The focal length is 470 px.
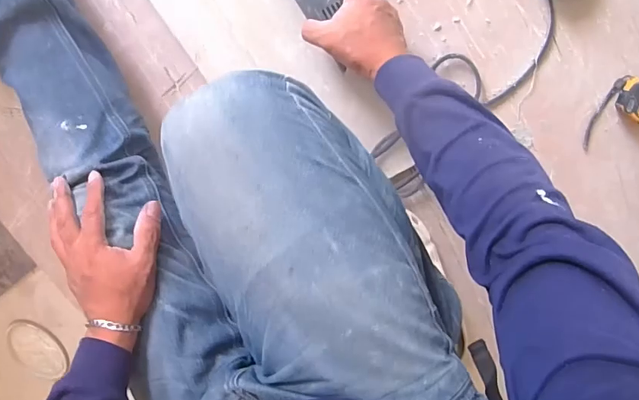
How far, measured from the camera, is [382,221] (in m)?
0.35

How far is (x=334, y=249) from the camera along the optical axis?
321mm

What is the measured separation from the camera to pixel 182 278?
43.6cm

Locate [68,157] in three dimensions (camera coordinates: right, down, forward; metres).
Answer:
(-0.270, -0.051, 0.460)

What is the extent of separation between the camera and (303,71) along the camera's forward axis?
574 millimetres

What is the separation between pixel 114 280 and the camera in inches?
15.60

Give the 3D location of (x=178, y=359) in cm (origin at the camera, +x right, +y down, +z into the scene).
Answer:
(-12.9, 14.8, 40.8)

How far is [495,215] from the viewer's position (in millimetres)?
353

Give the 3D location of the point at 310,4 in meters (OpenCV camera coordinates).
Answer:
(-0.005, -0.211, 0.480)

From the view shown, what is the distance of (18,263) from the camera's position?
0.72 meters

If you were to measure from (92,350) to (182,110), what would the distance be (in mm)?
229

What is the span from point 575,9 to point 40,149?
69.3 cm

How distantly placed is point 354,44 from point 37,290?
0.70m

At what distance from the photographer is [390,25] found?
0.46 metres

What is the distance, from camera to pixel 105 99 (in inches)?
18.76
